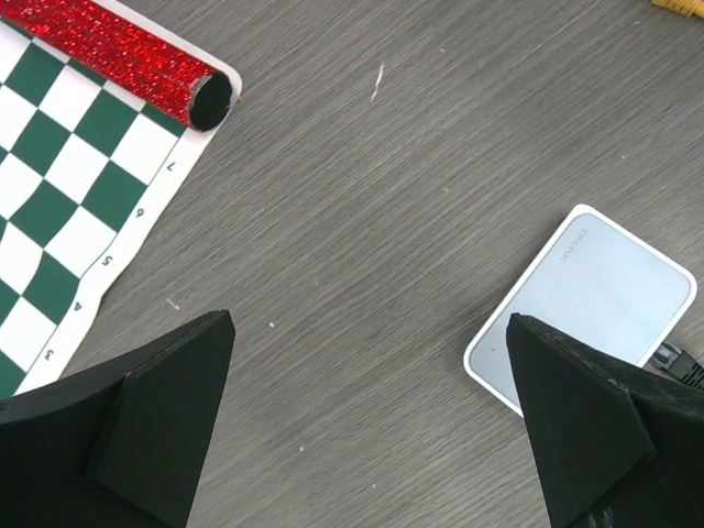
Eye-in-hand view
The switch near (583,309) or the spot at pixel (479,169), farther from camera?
spot at pixel (479,169)
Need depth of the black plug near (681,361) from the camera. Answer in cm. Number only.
21.7
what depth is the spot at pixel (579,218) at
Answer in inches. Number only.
9.0
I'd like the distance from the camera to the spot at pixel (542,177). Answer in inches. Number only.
10.1
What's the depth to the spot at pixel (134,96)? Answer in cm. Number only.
32.6
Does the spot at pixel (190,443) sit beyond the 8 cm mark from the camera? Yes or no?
Yes
